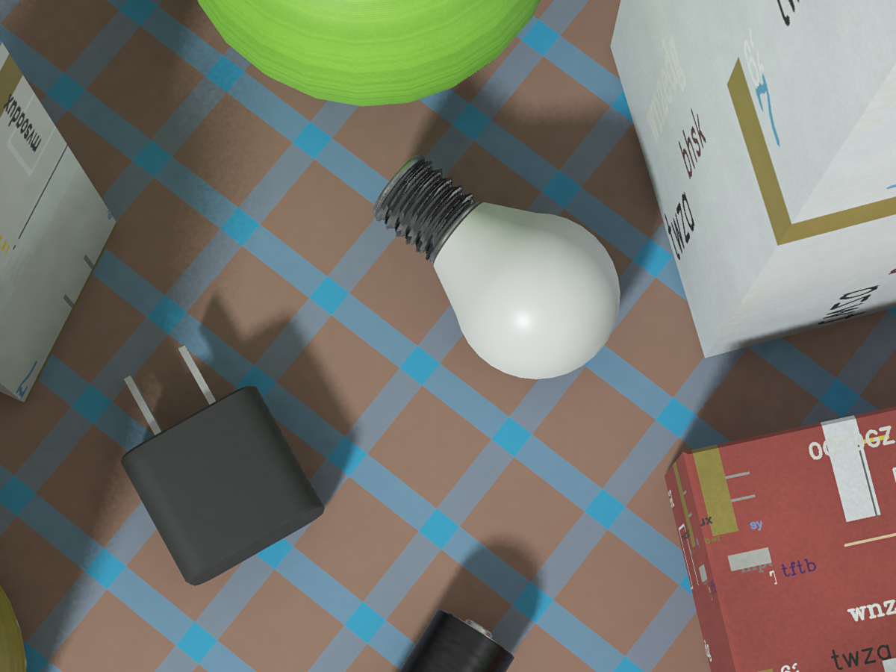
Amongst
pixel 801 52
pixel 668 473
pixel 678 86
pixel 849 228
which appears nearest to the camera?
pixel 801 52

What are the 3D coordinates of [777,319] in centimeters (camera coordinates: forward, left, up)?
(39.2, -6.6, 0.3)

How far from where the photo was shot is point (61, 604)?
40.6 centimetres

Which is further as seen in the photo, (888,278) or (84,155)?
(84,155)

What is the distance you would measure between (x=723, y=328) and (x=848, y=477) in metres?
0.038

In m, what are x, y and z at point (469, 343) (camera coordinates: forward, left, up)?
(0.400, -0.004, -0.001)

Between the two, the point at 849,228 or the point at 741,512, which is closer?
the point at 849,228

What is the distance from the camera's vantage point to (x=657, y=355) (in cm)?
41.6

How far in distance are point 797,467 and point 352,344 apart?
0.099 meters

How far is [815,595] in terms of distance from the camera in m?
0.371

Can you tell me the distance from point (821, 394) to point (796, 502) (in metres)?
0.046

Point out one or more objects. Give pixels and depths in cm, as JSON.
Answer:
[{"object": "charger", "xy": [219, 481], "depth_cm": 39.3}]

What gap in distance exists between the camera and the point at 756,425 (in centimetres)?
41.3

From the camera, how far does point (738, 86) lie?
320mm

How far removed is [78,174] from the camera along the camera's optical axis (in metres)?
0.380

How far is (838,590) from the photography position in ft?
1.217

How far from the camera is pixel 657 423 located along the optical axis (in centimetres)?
41.3

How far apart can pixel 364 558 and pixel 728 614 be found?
0.262 feet
